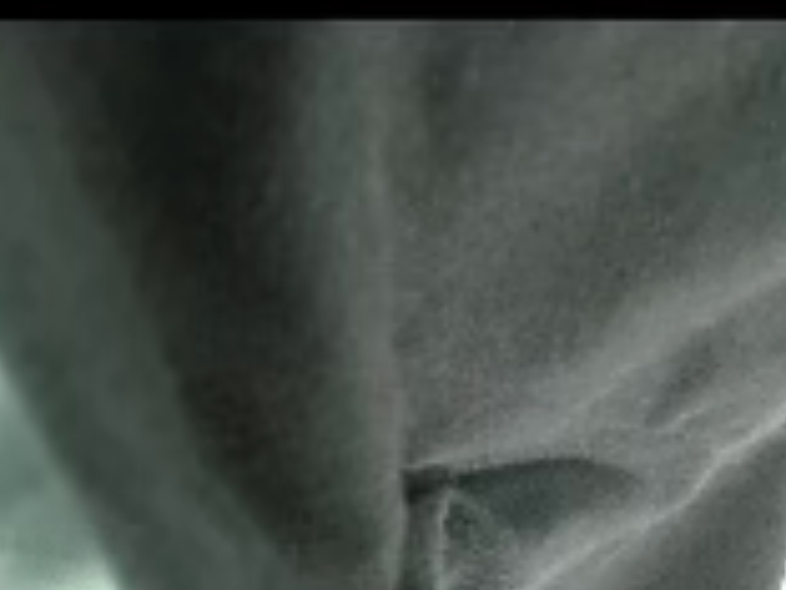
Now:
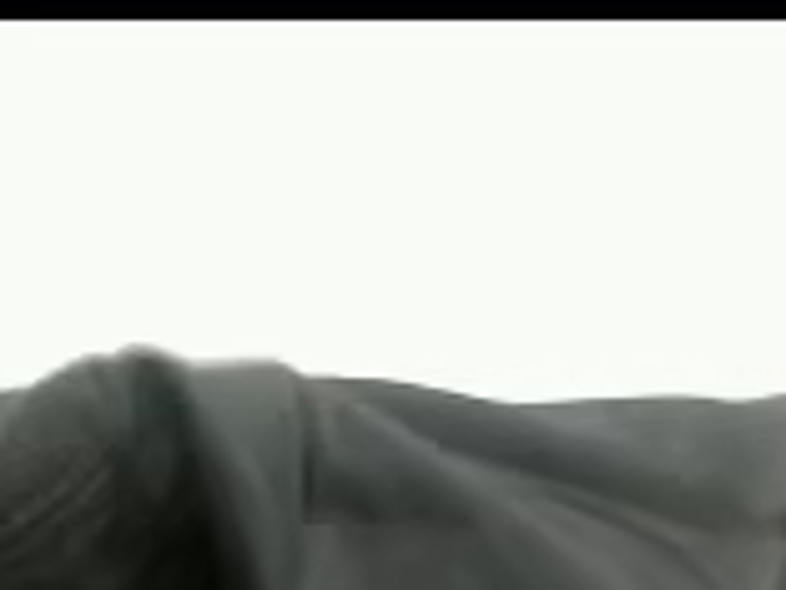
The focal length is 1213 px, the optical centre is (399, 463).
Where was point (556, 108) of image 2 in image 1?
out of view
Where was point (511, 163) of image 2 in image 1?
out of view
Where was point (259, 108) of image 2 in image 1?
out of view
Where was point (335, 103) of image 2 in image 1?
out of view
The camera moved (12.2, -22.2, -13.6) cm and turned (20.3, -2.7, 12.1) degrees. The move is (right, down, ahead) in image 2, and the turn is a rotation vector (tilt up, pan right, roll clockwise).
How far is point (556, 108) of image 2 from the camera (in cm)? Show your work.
Same point in image 1: out of view, so can't triangulate
Depth by eye ≈ 21.6 cm
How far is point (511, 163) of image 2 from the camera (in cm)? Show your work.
Same point in image 1: out of view, so can't triangulate
Depth by eye ≈ 21.5 cm
